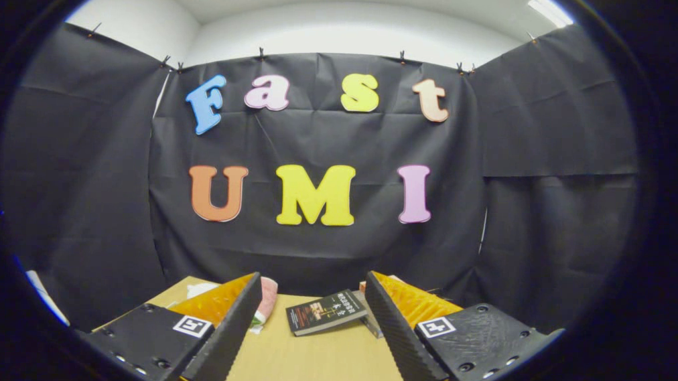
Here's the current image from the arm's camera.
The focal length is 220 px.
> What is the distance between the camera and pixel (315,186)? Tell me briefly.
96.4 cm.
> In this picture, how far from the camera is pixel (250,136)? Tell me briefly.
Approximately 96.0 cm.
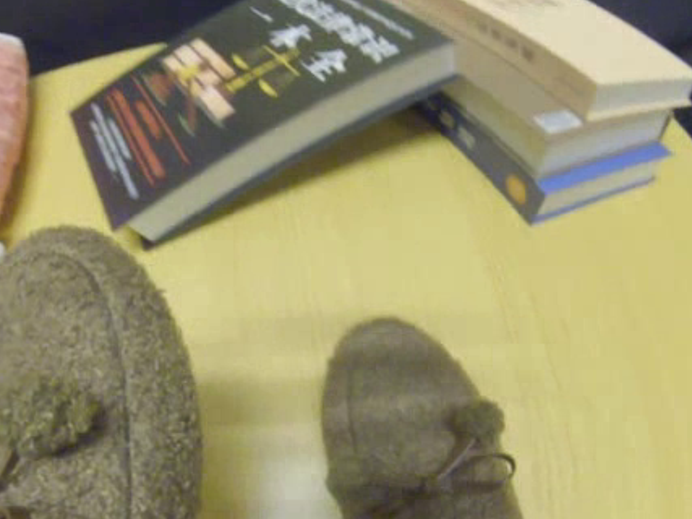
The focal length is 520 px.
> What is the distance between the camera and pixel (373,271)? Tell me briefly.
34.4 cm.
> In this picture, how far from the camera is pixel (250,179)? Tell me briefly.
Approximately 34.5 cm.
